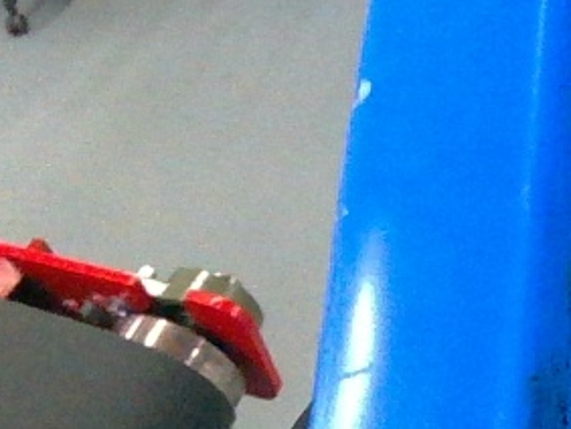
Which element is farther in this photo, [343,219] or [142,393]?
[142,393]

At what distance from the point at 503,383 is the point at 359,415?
1.1 centimetres

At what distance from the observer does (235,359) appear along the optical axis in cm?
48.1

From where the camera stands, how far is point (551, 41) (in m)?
0.064

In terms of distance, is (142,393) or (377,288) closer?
(377,288)

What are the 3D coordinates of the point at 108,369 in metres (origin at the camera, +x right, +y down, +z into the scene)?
(-0.090, 0.081, 0.444)

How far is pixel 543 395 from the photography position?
6.4cm

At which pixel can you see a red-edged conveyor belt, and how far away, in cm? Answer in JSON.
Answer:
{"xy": [11, 389], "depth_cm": 43.6}

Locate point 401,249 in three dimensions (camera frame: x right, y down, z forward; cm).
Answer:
(0.9, 0.3, 6.4)

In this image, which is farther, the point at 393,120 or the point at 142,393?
the point at 142,393

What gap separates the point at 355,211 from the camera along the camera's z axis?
6.5 centimetres

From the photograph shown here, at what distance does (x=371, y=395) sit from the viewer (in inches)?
2.46

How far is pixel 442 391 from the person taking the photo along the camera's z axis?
6.1cm

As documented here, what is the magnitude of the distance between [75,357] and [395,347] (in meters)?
0.408

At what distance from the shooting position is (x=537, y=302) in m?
0.062

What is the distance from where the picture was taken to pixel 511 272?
2.40 inches

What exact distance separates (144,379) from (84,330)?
1.76 inches

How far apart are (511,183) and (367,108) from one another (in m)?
0.014
